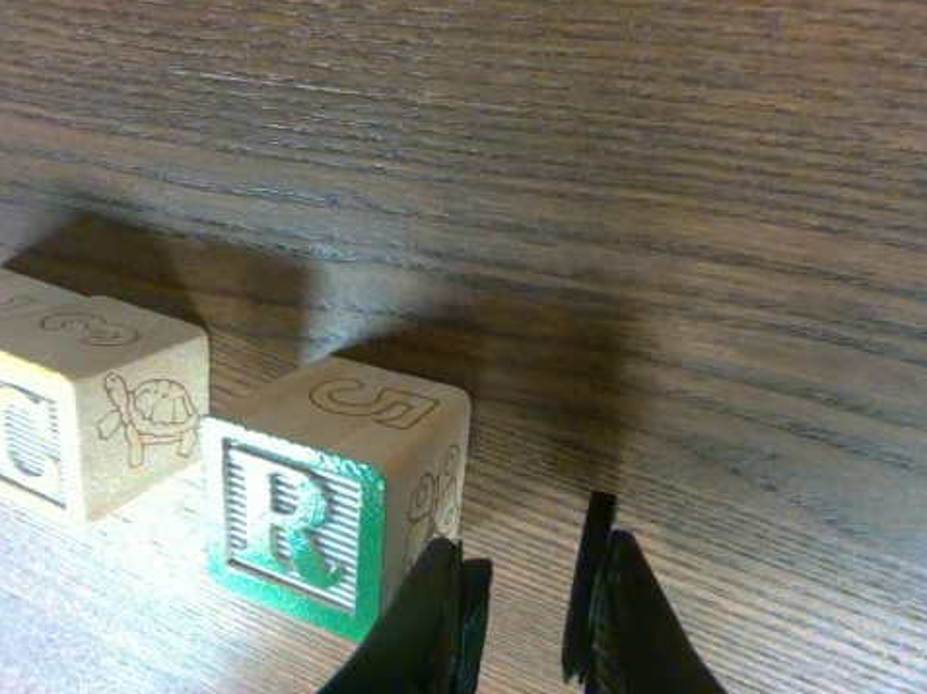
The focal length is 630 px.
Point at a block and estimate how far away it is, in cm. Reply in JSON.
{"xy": [333, 451], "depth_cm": 8.5}
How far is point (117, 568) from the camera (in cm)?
15.8
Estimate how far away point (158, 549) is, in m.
0.15
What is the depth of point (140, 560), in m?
0.15
